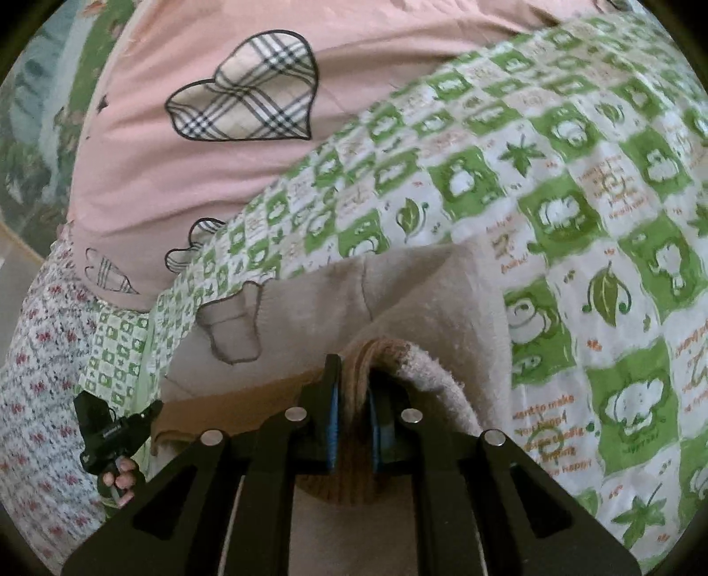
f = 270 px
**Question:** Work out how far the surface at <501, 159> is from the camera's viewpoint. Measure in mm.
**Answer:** Estimated at 129 mm.

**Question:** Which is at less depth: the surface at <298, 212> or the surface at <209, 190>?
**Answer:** The nearer one is the surface at <298, 212>.

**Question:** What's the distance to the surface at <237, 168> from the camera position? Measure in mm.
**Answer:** Looks like 331 mm.

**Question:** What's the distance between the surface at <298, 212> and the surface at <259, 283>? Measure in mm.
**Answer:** Around 89 mm.

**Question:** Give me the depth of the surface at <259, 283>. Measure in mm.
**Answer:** It's about 278 mm away.

